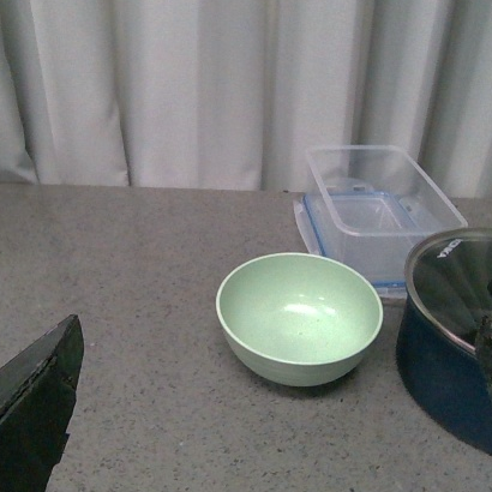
The side of the gripper that the green bowl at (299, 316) is on is the right.
